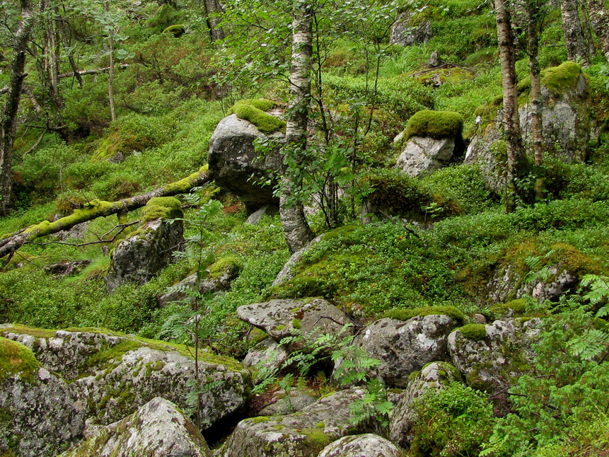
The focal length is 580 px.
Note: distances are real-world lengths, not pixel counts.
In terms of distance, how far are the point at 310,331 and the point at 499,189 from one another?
514cm

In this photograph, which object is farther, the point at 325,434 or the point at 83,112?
the point at 83,112

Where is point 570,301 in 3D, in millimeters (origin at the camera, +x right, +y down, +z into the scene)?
(2327, 626, 5059)

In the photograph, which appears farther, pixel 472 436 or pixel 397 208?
pixel 397 208

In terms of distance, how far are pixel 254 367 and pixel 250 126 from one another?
6.68m

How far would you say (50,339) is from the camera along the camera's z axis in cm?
680

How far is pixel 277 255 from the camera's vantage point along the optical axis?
985 centimetres

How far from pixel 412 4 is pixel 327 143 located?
93.8 inches

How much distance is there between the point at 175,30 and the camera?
27.0m

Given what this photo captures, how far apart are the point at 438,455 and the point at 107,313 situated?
7.16 m

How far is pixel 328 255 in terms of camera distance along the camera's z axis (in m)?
8.38

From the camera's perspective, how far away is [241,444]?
5089 millimetres

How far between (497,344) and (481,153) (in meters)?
6.80

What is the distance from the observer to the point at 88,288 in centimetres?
1175

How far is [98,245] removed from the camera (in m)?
14.4

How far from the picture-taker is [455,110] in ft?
47.9

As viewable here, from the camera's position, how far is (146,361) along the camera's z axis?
648 centimetres

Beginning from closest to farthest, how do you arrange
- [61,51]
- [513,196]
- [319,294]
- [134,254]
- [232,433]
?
1. [232,433]
2. [319,294]
3. [513,196]
4. [134,254]
5. [61,51]

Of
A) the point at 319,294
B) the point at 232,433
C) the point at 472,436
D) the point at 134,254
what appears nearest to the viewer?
the point at 472,436

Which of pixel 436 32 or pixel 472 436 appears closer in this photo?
pixel 472 436

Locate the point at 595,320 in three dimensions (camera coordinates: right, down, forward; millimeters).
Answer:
(2737, 860, 5450)

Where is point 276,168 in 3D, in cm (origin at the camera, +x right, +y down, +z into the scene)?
(-57, -123, 1170)

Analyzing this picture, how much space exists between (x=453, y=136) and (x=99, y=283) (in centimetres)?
821
